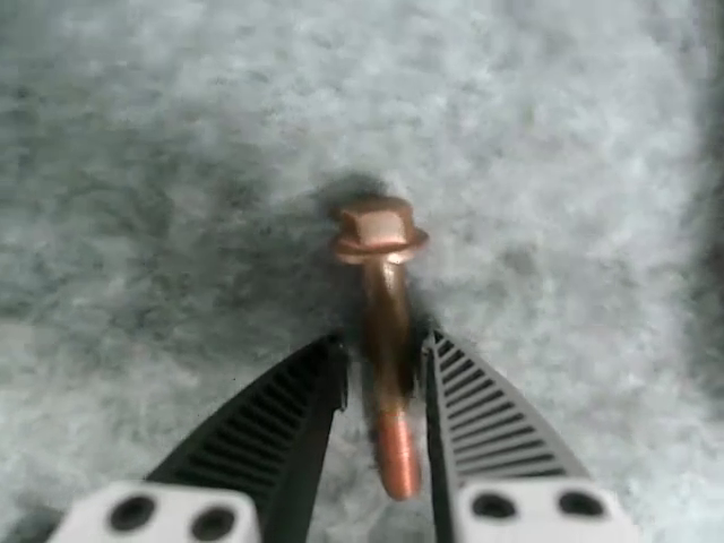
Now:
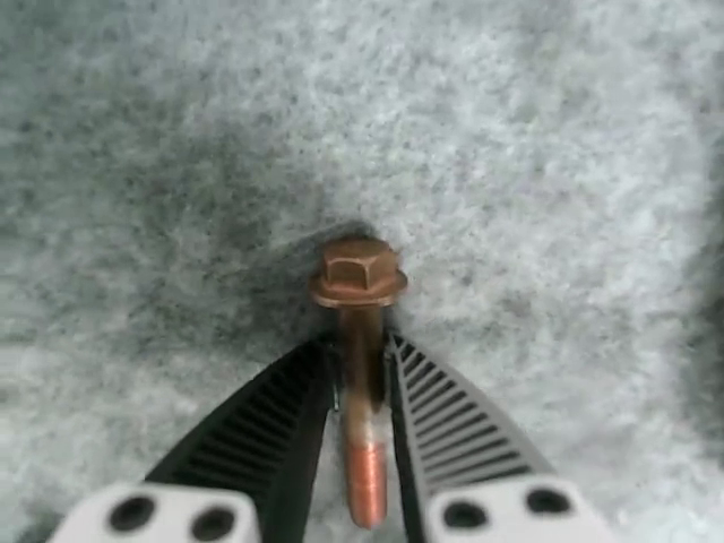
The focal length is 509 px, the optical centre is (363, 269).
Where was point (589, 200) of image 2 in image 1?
[582, 147]
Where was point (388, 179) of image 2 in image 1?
[382, 132]
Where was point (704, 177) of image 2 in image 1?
[692, 119]
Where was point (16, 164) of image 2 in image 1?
[12, 131]
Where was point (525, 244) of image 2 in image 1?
[522, 195]
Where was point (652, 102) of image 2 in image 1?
[632, 43]
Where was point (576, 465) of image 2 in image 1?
[590, 429]
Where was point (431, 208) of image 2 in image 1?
[428, 162]
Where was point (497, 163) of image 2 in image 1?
[488, 113]
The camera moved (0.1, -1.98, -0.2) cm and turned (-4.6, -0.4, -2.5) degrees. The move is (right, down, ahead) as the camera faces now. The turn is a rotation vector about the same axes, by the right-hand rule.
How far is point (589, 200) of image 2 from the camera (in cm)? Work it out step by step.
Match in image 1: (582, 147)
Lens distortion: small
With the camera's turn undone = (582, 147) rotated by (4.6, 0.4, 2.5) degrees = (597, 113)
Shift in y = 113 - 200 = -87 px
Pixels from centre = 113 - 269 = -156 px
Depth = (focal length * move down - pixels from centre * move ahead) / shift = (509 * (-1.98) - (-156) * (-0.2)) / (-87) = (-1007.82 - 31.2) / (-87) = -1039.02 / (-87) = 11.9 cm
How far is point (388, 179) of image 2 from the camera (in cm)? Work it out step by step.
Match in image 1: (382, 132)
Lens distortion: small
With the camera's turn undone = (382, 132) rotated by (4.6, 0.4, 2.5) degrees = (393, 88)
Shift in y = 88 - 179 = -91 px
Pixels from centre = 88 - 269 = -181 px
Depth = (focal length * move down - pixels from centre * move ahead) / shift = (509 * (-1.98) - (-181) * (-0.2)) / (-91) = (-1007.82 - 36.2) / (-91) = -1044.02 / (-91) = 11.5 cm
